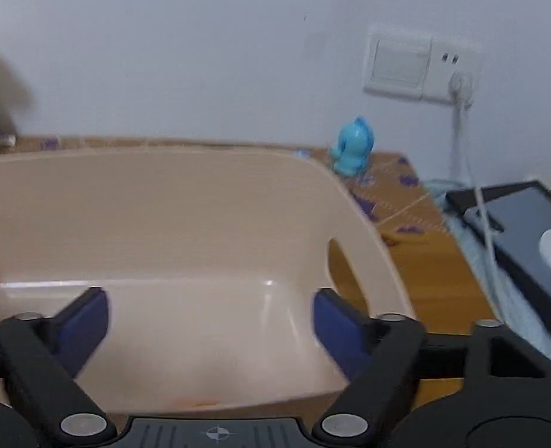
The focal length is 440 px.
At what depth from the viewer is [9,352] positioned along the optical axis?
0.072 m

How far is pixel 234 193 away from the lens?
324mm

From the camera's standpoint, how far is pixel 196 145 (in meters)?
0.585

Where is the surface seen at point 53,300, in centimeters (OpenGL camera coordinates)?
(-17.5, -6.4, -32.0)

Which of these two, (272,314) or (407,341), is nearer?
(407,341)

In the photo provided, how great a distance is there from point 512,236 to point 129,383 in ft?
1.605

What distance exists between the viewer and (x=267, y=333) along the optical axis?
32.4 cm

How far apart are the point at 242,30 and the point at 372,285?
39.7 centimetres

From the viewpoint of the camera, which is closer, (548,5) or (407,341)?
(407,341)

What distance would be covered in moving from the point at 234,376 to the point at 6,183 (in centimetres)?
21.6

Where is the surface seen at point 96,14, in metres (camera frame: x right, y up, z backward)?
(-0.220, 0.264, -0.481)

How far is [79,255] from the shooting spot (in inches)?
12.94

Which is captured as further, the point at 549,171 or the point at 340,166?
the point at 549,171

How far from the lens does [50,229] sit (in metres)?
0.311

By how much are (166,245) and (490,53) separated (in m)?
0.509

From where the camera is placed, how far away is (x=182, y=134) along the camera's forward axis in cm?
58.7

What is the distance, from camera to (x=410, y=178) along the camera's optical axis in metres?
0.559

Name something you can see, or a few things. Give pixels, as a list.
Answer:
- orange scrap (196, 402)
